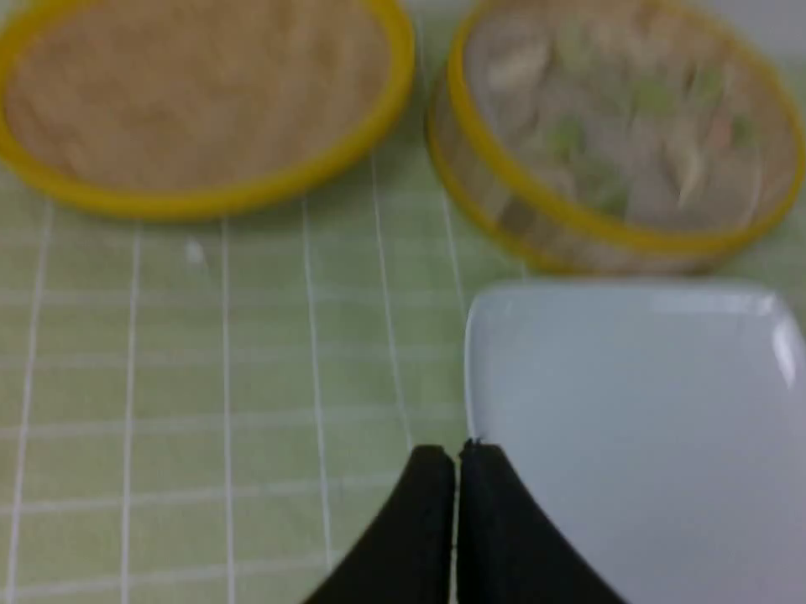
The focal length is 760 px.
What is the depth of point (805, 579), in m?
0.44
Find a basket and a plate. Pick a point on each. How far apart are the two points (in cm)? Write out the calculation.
Basket: pixel (614, 239), depth ≈ 45.4 cm
Plate: pixel (657, 435), depth ≈ 45.8 cm
Difference across the image ≈ 12.1 cm
Depth difference = 45.8 - 45.4 = 0.4 cm
Straight-line distance = sqrt(difference across the image^2 + depth difference^2) = sqrt(12.1^2 + 0.4^2) = 12.1 cm
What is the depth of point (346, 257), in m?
0.46
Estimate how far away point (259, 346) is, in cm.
42.2
